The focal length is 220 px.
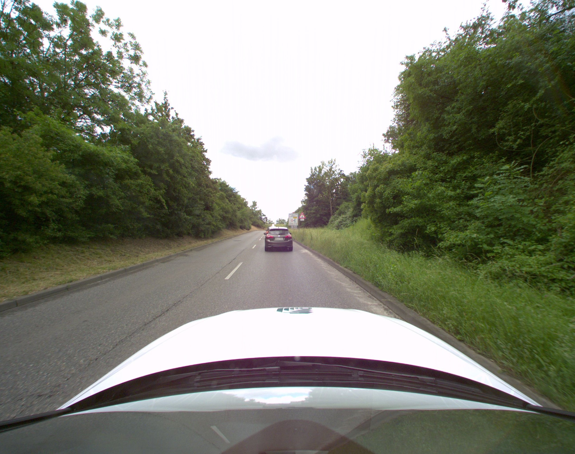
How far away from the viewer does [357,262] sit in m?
6.35

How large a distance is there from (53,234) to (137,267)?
106 inches

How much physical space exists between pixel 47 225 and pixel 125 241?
3.67 metres

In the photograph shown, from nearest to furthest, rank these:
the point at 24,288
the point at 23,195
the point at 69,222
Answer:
the point at 24,288
the point at 23,195
the point at 69,222

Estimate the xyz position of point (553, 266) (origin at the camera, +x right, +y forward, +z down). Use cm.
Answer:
(449, 368, 68)

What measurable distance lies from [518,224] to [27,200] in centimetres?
1239

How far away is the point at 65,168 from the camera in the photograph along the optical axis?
21.4ft

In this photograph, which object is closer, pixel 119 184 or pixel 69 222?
pixel 69 222

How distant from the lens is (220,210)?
87.9ft

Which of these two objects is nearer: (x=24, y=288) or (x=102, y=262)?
(x=24, y=288)

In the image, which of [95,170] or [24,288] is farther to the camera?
[95,170]

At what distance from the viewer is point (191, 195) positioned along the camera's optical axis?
1692cm

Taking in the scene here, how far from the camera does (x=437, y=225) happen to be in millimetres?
6970

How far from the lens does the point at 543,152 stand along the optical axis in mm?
6308

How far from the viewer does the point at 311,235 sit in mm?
14448

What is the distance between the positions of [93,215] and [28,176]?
3.57 metres

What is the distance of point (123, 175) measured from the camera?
10324 millimetres

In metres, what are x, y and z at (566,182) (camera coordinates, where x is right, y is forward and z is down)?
(6.37, 4.97, -0.98)

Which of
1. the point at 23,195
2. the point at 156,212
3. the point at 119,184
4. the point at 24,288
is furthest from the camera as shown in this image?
the point at 156,212

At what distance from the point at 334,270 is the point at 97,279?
7.18 metres

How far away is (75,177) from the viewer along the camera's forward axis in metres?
7.76

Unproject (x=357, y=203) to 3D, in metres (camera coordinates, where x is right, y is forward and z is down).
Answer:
(8.48, 27.61, -2.77)

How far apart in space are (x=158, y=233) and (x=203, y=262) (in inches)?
297
